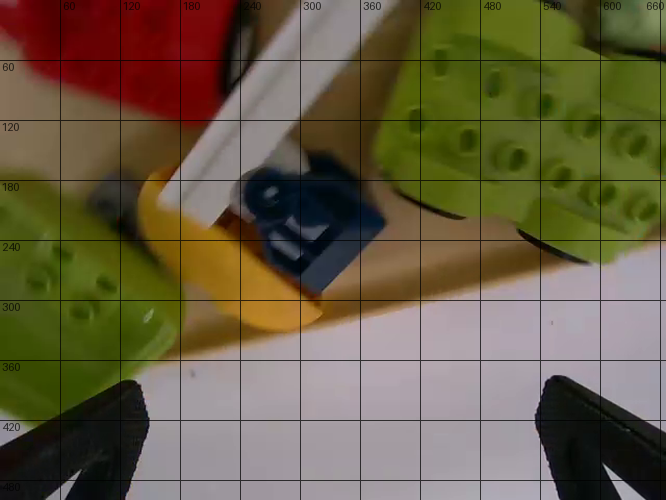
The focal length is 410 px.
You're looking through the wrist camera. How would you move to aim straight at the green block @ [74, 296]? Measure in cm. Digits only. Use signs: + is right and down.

[-7.6, -1.2]

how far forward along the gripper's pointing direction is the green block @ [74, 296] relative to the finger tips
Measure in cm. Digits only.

2.7

